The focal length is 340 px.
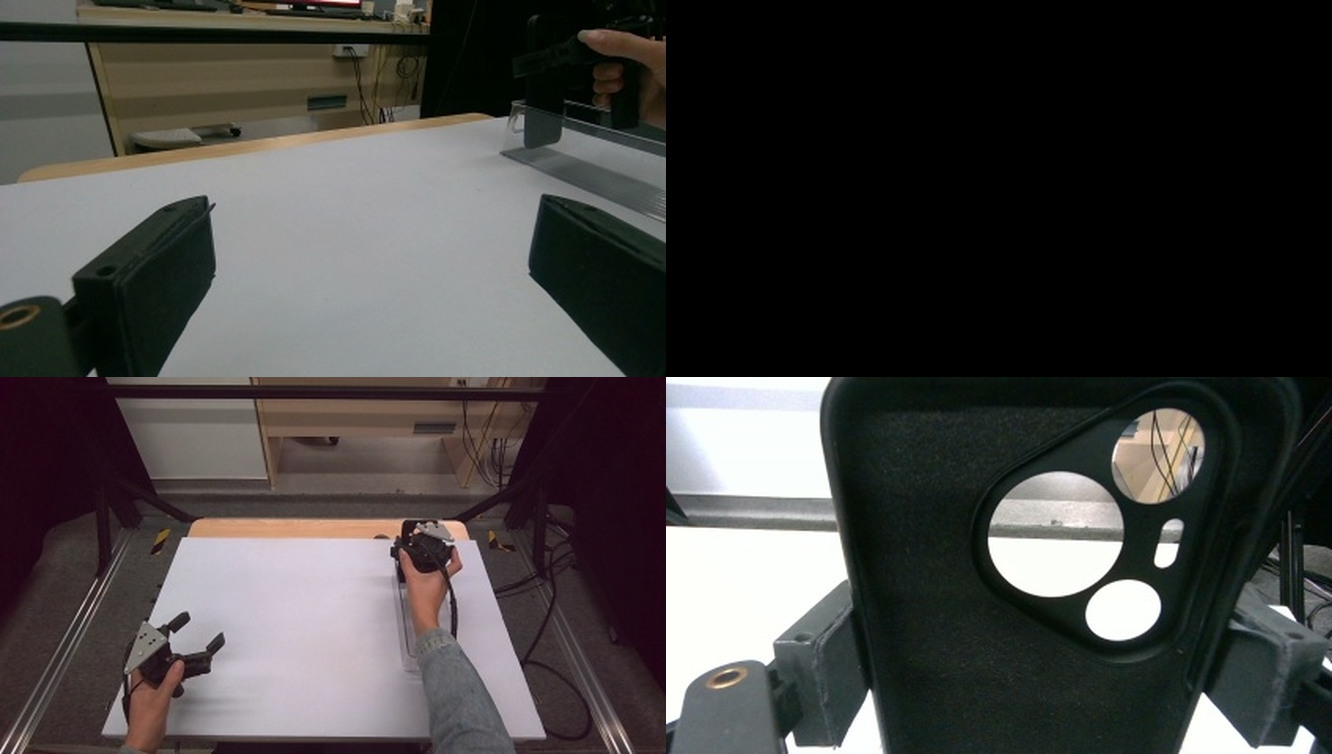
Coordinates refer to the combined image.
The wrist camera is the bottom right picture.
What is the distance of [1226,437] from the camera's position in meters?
0.06

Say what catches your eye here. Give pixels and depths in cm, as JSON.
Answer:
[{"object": "black phone case", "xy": [967, 652], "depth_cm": 7.5}]

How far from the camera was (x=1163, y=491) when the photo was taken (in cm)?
134.4

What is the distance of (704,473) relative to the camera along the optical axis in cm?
134.6

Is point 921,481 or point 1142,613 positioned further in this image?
point 1142,613

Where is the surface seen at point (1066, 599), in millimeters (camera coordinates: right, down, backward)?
(15, 7, -74)

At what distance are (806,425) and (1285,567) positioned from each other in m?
1.63

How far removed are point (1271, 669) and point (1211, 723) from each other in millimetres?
153

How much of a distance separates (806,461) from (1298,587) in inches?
67.10

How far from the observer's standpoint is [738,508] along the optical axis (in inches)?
56.25

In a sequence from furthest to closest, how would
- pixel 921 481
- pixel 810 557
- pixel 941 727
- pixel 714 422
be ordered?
pixel 714 422, pixel 810 557, pixel 941 727, pixel 921 481

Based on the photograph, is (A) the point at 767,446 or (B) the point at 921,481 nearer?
(B) the point at 921,481

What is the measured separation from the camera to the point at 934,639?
7.4 centimetres

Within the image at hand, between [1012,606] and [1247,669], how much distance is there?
0.161 ft

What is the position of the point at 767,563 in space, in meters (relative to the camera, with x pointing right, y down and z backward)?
(-0.201, -0.002, -0.296)

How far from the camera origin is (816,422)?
3.927 feet

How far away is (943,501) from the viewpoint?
0.204 ft

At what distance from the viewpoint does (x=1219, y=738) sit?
17.8 cm
